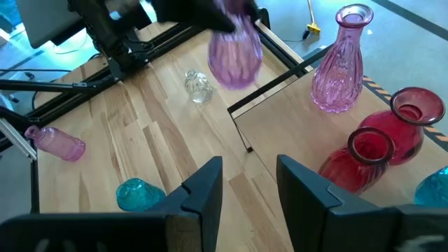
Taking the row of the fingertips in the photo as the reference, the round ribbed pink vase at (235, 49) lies above it.
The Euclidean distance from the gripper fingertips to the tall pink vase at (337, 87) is 9.7 inches.
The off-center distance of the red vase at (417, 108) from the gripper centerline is 6.9 inches to the right.
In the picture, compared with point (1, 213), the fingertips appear higher.
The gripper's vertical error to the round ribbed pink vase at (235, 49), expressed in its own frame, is 1.9 inches up.
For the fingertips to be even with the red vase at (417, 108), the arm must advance 4.6 inches.
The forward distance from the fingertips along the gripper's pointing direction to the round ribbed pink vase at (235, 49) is 5.4 inches.
